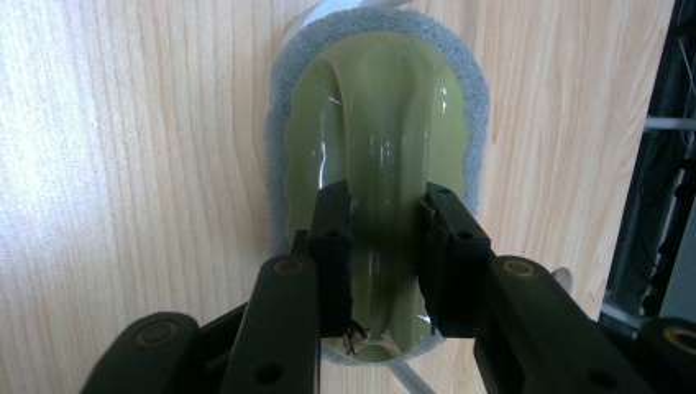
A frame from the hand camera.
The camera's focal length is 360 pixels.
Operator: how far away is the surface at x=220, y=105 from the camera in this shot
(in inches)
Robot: 6.4in
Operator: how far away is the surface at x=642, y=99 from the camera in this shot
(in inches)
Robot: 12.4in
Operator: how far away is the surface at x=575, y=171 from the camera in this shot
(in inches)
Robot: 11.7in
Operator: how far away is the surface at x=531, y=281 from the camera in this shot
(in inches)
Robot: 2.7in
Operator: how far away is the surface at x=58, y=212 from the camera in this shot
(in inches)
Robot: 5.7in
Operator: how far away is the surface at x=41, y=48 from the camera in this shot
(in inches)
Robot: 5.2in
